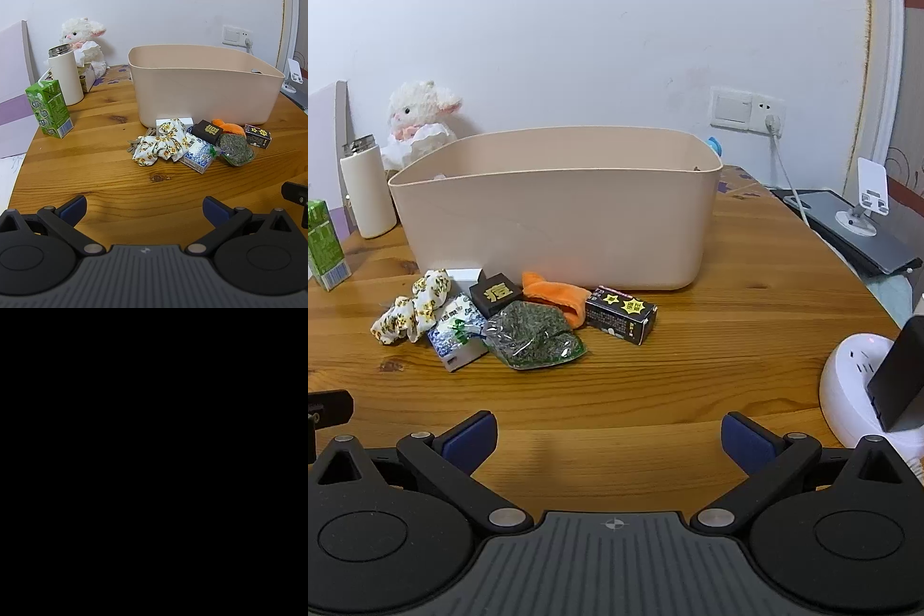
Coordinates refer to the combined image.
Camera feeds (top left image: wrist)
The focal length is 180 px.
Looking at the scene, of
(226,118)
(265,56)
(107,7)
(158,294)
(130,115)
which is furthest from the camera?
(265,56)

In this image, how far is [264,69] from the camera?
315 mm

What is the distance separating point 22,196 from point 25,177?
39 mm

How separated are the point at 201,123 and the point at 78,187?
0.22 metres

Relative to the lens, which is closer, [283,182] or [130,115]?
[283,182]

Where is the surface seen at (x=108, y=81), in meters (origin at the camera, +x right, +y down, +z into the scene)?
(-0.142, -0.228, 0.508)

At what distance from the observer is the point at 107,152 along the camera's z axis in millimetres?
282

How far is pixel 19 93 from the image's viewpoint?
50.1cm

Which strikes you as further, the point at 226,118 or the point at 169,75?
the point at 226,118

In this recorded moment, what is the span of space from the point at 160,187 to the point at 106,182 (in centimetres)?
7.6

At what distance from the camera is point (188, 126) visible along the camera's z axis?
28.3cm

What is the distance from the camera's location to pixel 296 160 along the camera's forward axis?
25.7 cm

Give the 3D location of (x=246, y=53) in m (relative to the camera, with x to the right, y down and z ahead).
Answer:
(0.244, -0.258, 0.359)

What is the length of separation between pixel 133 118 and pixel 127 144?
7.7 cm

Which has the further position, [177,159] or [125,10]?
[125,10]

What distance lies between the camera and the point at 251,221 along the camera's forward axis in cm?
8.5

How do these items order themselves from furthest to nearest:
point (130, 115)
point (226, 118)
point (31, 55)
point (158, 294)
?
point (31, 55), point (130, 115), point (226, 118), point (158, 294)

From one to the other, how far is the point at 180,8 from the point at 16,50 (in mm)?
641

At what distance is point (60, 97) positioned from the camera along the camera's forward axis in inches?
10.98

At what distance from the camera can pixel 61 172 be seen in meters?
0.25

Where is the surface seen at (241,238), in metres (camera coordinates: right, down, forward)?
(0.037, 0.035, 0.062)

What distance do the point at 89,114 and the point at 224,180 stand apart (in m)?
0.31

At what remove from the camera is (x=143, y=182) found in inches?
9.39
